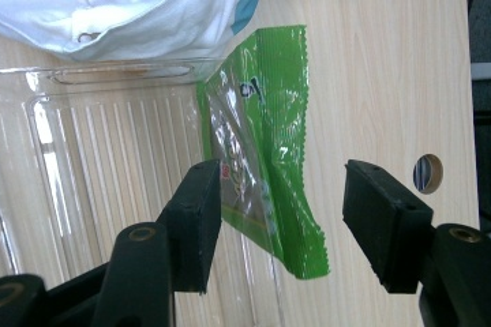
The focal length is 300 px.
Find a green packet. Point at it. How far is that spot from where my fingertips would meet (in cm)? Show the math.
Where the fingertips would meet: pixel (280, 186), depth ≈ 11.2 cm
Green packet: pixel (253, 96), depth ≈ 13.6 cm
Ahead = object depth − fingertip depth = 13.6 − 11.2 = 2.4 cm
Right of the fingertips ≈ -1.1 cm
Down from the fingertips ≈ -4.0 cm
Distance = √(ahead² + right² + down²) = √(2.4² + (-1.1)² + (-4.0)²) = 4.8 cm
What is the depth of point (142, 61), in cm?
24.1
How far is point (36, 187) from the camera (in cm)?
22.8
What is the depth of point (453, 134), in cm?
36.8
